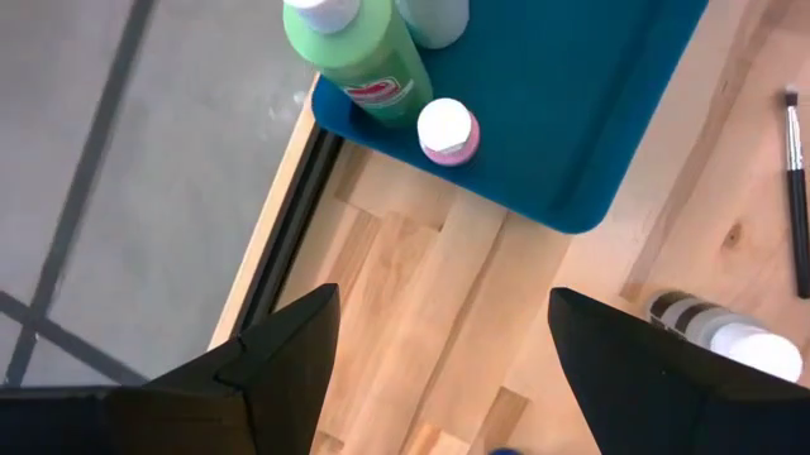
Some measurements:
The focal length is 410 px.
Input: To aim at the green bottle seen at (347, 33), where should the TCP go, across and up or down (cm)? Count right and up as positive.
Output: [-3.6, 7.5]
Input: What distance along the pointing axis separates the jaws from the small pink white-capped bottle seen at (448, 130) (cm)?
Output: 11.1
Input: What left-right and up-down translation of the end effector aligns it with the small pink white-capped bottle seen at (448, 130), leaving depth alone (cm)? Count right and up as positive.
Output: [0.9, 3.3]
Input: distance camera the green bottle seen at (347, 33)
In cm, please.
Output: 16.9
